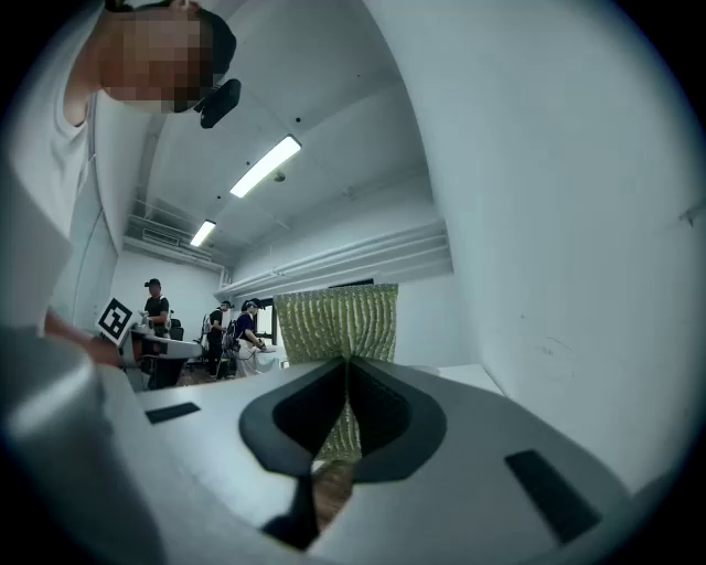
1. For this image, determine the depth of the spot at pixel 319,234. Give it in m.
About 2.88 meters.
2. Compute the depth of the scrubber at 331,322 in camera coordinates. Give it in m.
About 0.11 meters.
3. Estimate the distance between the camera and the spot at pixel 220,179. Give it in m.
About 2.12 meters.
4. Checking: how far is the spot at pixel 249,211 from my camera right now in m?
About 2.90 meters.
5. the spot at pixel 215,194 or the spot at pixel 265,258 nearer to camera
The spot at pixel 215,194.
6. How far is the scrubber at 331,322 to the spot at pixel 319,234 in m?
About 2.93 meters.
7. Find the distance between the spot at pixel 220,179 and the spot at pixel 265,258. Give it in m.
About 1.92 meters.
